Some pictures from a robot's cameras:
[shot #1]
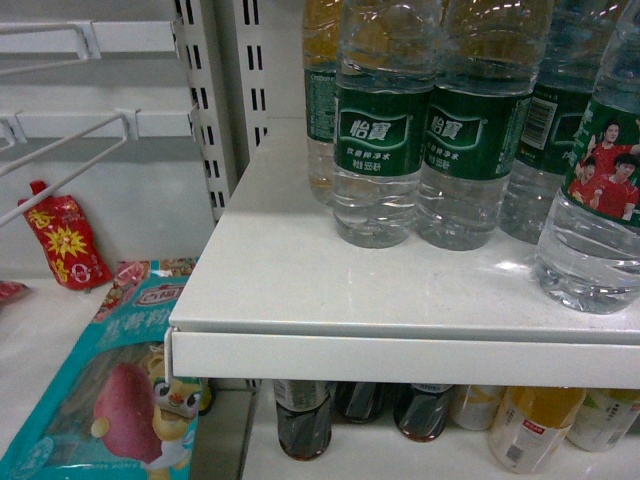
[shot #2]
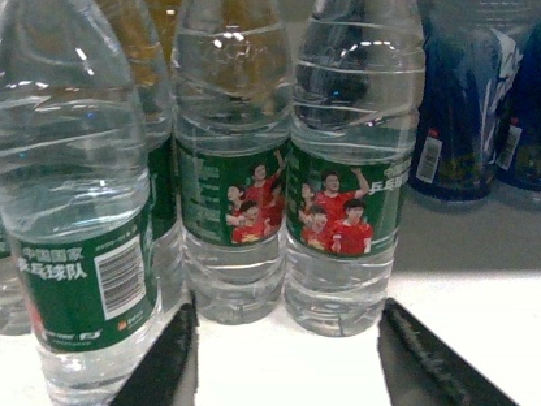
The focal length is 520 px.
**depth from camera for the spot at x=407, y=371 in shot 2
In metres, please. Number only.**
0.09

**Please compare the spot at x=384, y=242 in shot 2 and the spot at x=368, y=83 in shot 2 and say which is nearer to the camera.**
spot at x=368, y=83 in shot 2

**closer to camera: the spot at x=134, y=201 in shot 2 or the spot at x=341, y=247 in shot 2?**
spot at x=134, y=201 in shot 2

